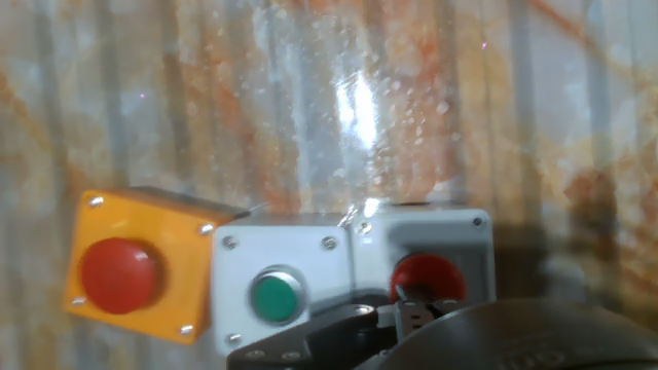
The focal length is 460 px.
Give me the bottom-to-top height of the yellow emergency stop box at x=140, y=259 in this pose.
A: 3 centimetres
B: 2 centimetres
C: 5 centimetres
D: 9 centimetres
D
